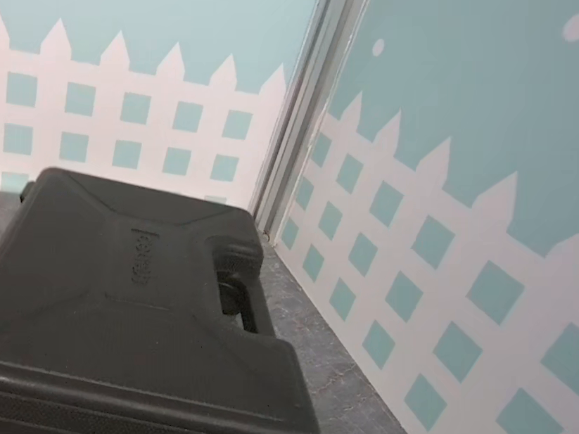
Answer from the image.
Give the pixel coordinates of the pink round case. I can't answer that: there isn't a pink round case in the photo.
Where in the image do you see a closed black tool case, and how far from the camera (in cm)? (114, 331), 23.1 cm
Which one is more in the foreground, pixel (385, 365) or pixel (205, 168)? It's pixel (385, 365).
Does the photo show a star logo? no
